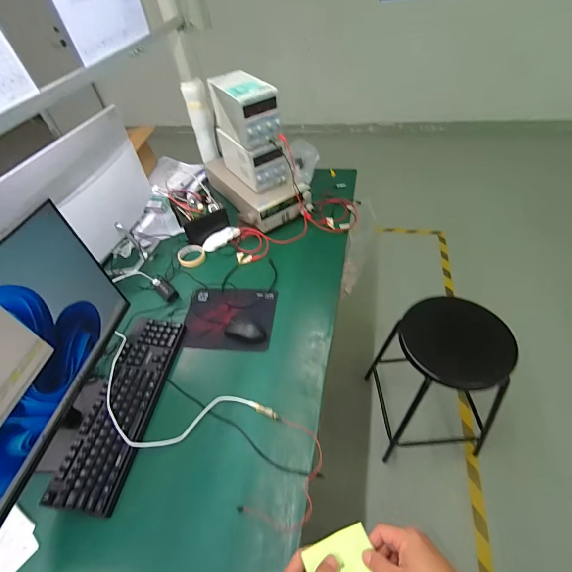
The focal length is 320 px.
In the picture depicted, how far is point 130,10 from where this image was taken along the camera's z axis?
830mm

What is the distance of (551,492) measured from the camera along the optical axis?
1811mm

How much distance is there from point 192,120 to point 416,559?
4.706 ft

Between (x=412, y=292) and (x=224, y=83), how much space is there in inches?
64.11

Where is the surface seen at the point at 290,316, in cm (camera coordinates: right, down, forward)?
(1.2, 8.6, 89.7)

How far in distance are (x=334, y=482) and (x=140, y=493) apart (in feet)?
2.661

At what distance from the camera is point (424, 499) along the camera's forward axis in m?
1.181

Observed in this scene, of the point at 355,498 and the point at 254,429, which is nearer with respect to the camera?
the point at 254,429

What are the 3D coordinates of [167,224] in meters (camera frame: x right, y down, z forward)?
(-0.473, -0.245, 1.286)

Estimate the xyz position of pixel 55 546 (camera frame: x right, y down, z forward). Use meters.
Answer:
(-0.429, 0.484, 0.596)

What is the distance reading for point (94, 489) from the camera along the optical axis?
2.065 ft

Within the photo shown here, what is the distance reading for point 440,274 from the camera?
2.081 metres

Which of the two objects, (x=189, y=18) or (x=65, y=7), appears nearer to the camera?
(x=65, y=7)

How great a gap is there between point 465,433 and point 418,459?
28.0 centimetres

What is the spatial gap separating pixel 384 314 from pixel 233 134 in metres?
1.473

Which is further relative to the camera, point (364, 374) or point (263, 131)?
point (364, 374)

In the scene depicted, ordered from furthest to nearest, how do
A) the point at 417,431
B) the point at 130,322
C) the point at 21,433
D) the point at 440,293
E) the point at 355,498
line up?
the point at 440,293 → the point at 417,431 → the point at 355,498 → the point at 130,322 → the point at 21,433

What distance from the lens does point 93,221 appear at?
1026mm

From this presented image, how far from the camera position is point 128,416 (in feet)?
2.367

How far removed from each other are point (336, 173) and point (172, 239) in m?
0.755

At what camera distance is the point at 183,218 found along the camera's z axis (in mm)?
1124

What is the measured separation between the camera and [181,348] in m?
0.849

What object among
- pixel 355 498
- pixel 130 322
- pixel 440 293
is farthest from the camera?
pixel 440 293
